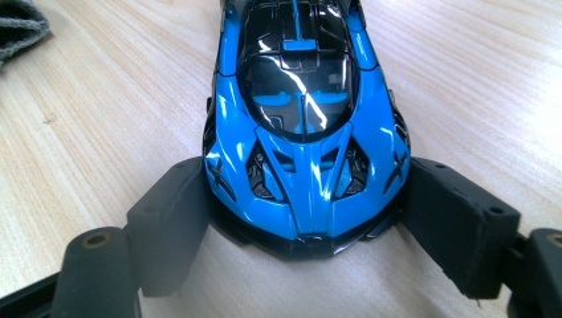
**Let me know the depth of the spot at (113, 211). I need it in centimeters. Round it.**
10cm from the camera.

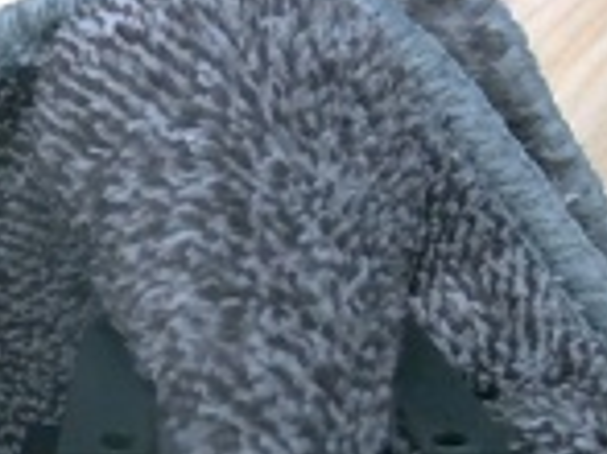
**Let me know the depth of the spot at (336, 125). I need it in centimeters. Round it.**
8cm from the camera.

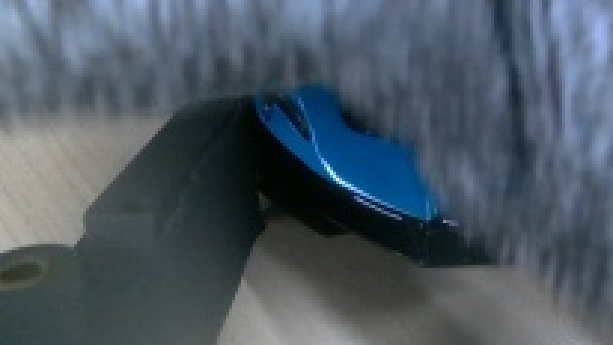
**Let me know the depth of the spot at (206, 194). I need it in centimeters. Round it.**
9cm from the camera.

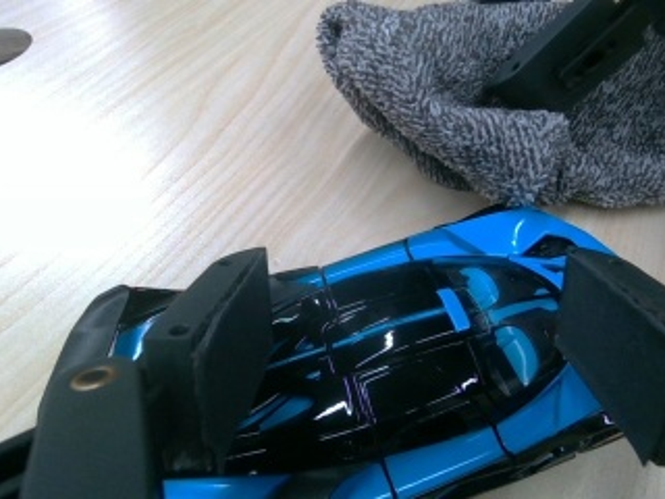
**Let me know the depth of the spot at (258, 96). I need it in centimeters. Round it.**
22cm from the camera.

